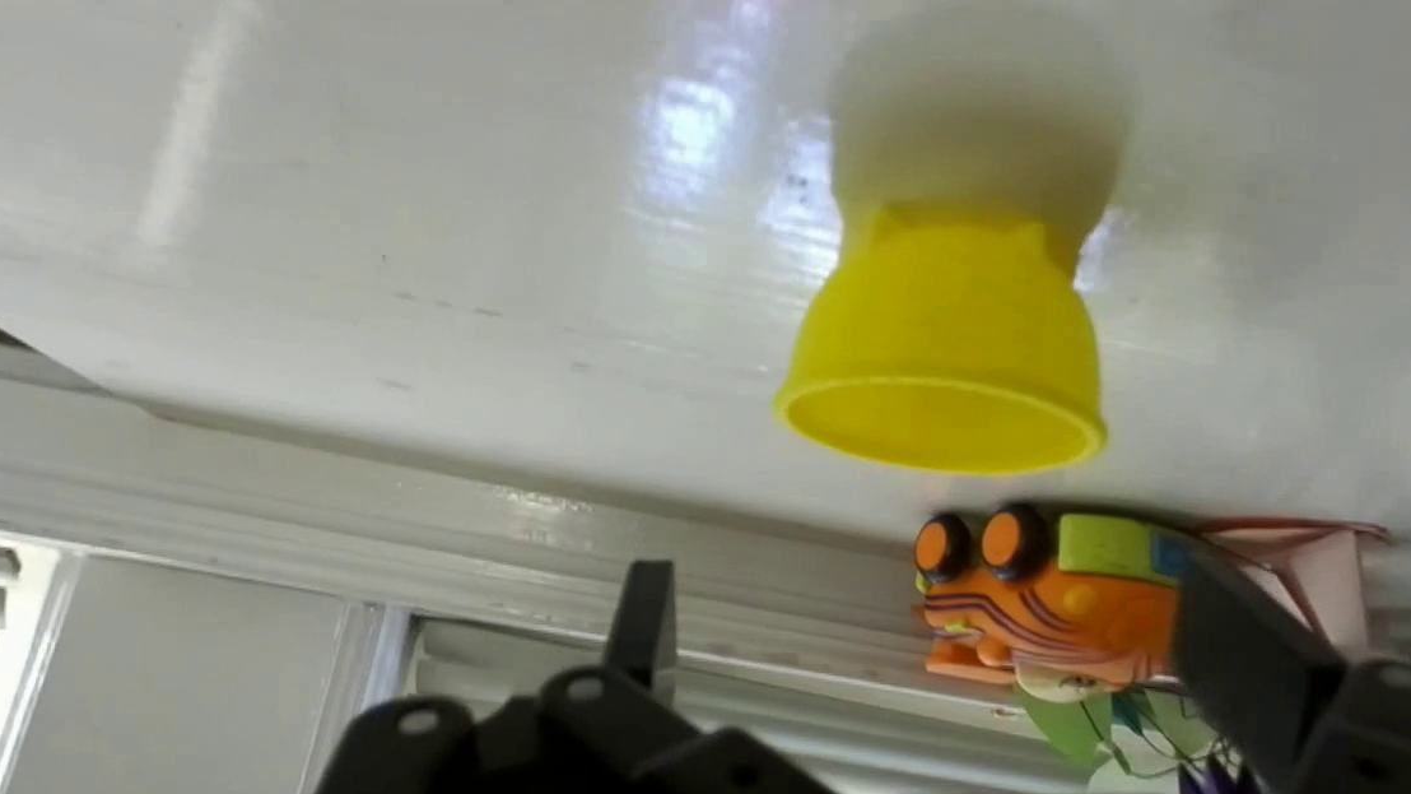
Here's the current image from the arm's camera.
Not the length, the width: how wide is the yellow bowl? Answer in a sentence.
The estimated width of the yellow bowl is 5.0 centimetres.
